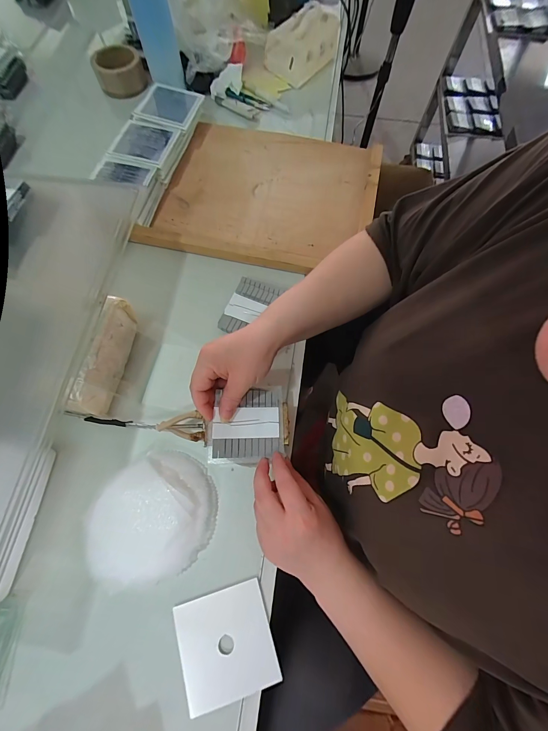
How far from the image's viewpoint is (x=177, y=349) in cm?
44.3

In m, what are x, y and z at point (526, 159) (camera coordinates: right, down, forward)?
(0.181, -0.148, 0.220)

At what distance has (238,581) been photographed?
351 millimetres

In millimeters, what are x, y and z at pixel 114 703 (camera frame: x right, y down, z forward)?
(-165, 348, 316)

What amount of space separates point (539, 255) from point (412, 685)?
35.3cm

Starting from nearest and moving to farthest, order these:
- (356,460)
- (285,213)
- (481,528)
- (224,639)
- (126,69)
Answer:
(481,528)
(356,460)
(224,639)
(285,213)
(126,69)

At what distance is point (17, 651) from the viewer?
0.33 metres

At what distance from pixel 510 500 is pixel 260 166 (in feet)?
2.01

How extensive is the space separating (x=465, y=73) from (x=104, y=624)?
7.655ft

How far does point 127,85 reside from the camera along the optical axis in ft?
2.15

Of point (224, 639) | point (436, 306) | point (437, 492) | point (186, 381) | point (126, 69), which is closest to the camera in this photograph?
point (437, 492)

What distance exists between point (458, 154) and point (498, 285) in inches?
55.11

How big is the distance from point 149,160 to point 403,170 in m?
0.75

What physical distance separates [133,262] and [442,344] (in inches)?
19.42

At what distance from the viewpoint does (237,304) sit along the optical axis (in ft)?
1.49

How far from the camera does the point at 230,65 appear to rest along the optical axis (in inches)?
25.66

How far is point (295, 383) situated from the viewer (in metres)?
0.44

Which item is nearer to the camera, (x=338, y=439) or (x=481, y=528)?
(x=481, y=528)

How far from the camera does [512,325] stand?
7.92 inches

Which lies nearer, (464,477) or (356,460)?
(464,477)

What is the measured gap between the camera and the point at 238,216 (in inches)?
20.91

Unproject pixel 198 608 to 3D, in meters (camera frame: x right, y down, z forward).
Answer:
(-0.083, 0.268, 0.340)

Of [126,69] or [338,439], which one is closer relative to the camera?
[338,439]
